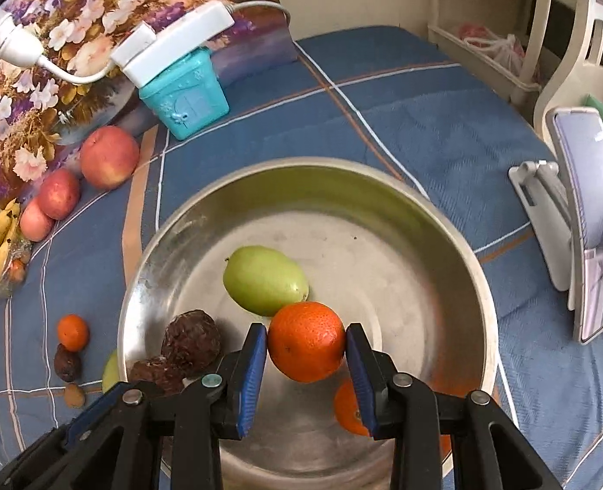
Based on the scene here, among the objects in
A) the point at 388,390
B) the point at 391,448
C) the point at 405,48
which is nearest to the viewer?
the point at 388,390

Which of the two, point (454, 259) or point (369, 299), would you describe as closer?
point (454, 259)

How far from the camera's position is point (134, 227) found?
21.5 cm

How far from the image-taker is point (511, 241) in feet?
0.486

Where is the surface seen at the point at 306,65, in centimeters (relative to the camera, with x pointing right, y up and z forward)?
(0.5, 22.7, 28.0)

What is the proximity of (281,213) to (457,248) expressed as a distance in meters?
0.118

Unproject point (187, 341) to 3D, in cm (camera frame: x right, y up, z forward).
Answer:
(-6.8, -5.6, 13.9)

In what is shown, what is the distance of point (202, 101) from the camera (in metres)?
0.236

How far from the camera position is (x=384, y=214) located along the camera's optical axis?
16.0 cm

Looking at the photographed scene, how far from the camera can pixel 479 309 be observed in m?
0.111

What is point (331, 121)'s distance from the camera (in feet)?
0.734

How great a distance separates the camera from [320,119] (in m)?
0.227

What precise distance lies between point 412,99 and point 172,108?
24.1 centimetres

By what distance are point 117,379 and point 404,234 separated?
0.702ft

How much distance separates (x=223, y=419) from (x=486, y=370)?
0.392 feet

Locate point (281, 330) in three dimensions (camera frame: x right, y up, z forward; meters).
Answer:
(-0.009, -0.039, 0.116)

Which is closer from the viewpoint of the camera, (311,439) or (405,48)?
(311,439)

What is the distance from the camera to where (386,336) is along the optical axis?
0.474 ft

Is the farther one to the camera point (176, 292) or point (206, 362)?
point (176, 292)

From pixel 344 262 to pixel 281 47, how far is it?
28.9 cm

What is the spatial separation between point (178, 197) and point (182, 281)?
0.260 feet

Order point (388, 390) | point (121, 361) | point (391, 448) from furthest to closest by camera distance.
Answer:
1. point (121, 361)
2. point (391, 448)
3. point (388, 390)

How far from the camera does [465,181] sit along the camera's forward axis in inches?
6.85
